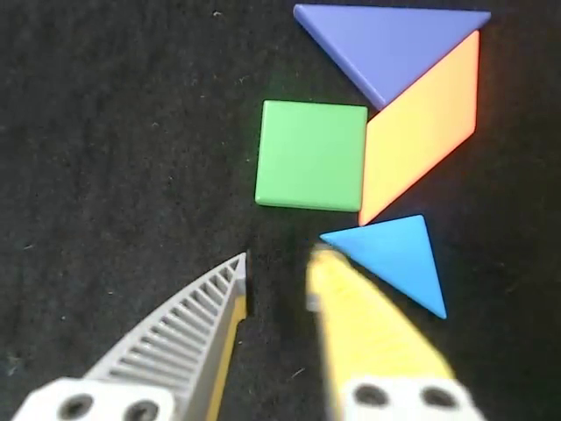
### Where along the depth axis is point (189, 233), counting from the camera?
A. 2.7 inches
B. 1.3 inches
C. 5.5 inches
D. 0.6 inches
C. 5.5 inches

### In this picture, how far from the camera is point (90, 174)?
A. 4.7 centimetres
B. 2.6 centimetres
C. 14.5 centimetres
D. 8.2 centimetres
C. 14.5 centimetres

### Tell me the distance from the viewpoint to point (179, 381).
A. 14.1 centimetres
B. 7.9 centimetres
B. 7.9 centimetres

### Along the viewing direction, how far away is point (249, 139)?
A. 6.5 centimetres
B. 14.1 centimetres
B. 14.1 centimetres

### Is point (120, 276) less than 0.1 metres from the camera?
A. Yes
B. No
B. No

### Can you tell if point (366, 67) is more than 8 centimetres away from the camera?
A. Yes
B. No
A. Yes

